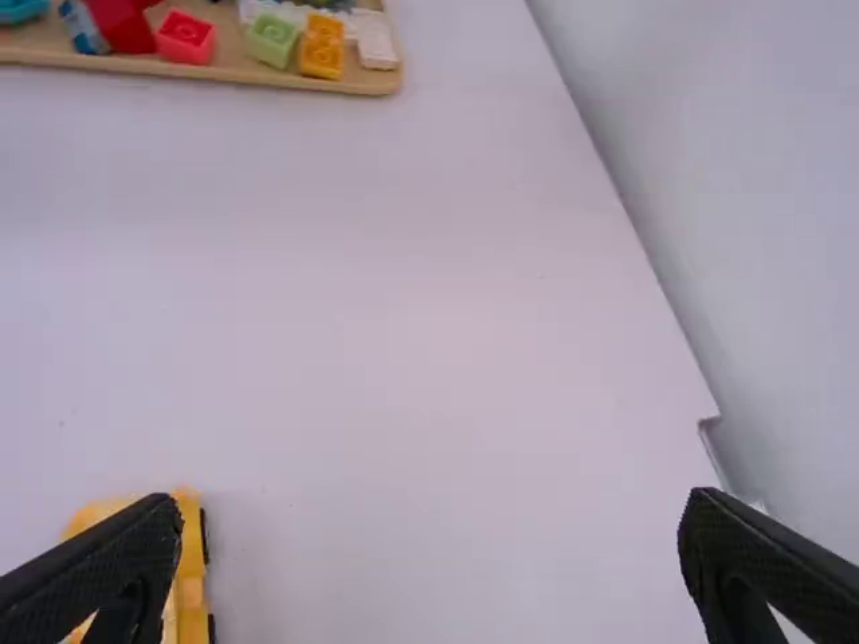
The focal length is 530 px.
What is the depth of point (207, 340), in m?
0.314
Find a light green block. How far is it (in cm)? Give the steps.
Pixel: (273, 36)
Edges: (249, 30), (292, 49)
Apparent size = √((292 - 249)² + (49 - 30)²) = 47 px
True size ≈ 3.6 cm
Distance = focal length · true size / apparent size = 530 · 3.6 / 47 = 40.6 cm
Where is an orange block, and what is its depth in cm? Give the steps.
Pixel: (320, 52)
Edges: (301, 44), (344, 48)
Apparent size = √((344 - 301)² + (48 - 44)²) = 43 px
True size ≈ 3.4 cm
Distance = focal length · true size / apparent size = 530 · 3.4 / 43 = 41.9 cm
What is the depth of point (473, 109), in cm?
48.8
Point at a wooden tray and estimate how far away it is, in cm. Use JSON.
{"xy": [40, 40], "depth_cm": 36.5}
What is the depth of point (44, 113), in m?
0.345
